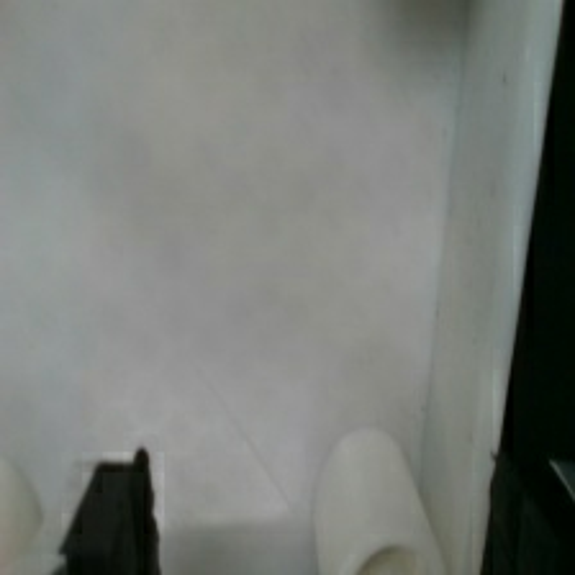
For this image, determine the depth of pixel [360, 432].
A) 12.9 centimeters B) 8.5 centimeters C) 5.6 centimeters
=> A
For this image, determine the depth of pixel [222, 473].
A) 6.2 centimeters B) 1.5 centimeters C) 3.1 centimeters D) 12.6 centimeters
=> D
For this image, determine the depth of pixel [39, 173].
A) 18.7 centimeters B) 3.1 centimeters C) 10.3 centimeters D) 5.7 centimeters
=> C
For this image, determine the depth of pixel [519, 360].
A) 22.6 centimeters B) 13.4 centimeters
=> B
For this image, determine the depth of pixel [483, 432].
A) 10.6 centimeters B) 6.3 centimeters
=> A
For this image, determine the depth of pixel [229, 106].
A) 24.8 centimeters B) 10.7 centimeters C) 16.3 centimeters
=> B
